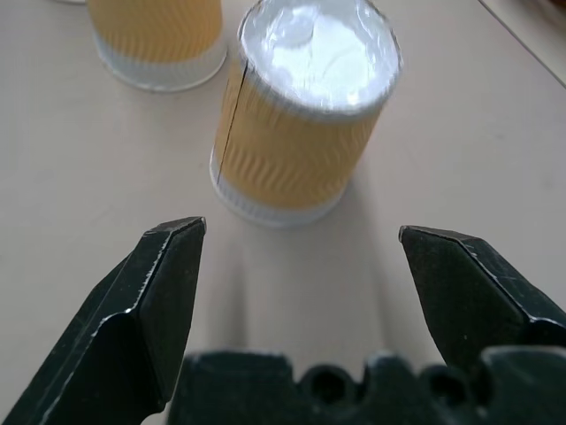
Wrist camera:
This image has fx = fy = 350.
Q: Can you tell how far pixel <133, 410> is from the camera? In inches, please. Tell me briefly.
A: It's 2.4 inches away.
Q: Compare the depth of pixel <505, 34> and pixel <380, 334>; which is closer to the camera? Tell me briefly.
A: It looks like pixel <380, 334> is nearer.
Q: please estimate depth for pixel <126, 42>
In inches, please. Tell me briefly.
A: Roughly 6.5 inches.
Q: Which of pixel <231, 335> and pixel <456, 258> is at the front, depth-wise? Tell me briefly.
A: Pixel <456, 258>, it seems.
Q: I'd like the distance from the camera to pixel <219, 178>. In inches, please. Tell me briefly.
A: 6.5 inches from the camera.
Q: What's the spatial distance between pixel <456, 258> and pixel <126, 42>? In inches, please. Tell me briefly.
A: 6.7 inches
